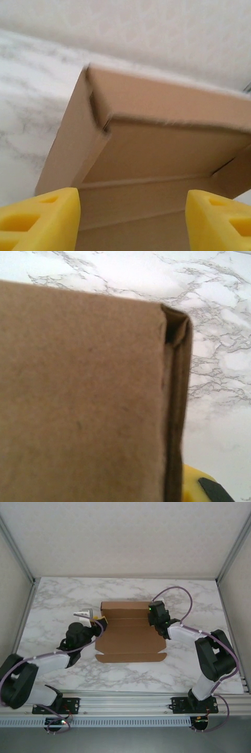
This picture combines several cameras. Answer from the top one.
is the paper box at (179, 148) more distant from the lens than the spot at pixel (13, 55)
(yes/no)
no
Give me the depth of the spot at pixel (220, 226).
6.4 centimeters
What distance is the spot at pixel (65, 11) from the camera at?
43.6 centimeters
Camera-to-spot at pixel (195, 68) range?
65.4 centimeters
Range to the spot at pixel (229, 68)?
69.7 centimeters
How far are the paper box at (179, 148) and the spot at pixel (220, 226) from each other?
19.1 centimeters
Is it more than 60 centimeters from the camera to the spot at pixel (101, 234)? (yes/no)
no
